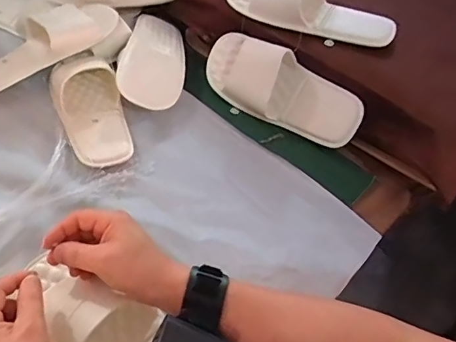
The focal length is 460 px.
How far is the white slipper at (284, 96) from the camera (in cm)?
68.6
